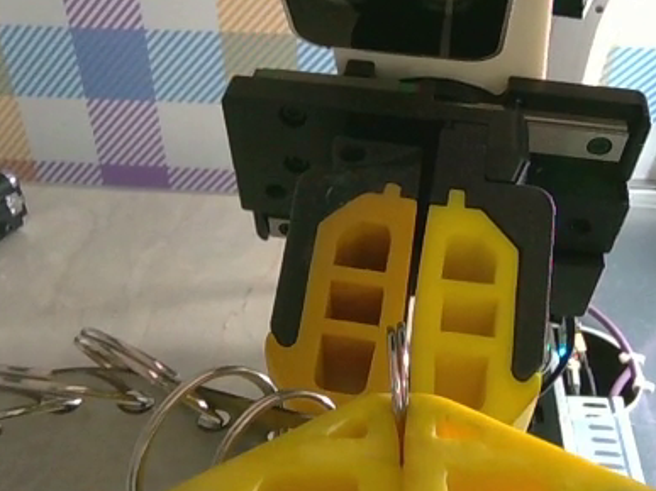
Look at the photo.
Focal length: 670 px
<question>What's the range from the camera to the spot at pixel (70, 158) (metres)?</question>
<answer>The depth is 0.879 m.</answer>
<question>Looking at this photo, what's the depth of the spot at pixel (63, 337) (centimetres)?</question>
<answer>The spot at pixel (63, 337) sits about 58.5 cm away.</answer>
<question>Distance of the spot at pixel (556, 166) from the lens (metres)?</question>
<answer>0.162 m from the camera.</answer>
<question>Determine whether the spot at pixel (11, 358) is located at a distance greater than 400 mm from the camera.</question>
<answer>yes</answer>
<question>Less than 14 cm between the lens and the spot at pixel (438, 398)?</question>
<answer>yes</answer>
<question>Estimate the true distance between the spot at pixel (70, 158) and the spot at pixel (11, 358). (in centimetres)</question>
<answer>Around 37.8 cm.</answer>
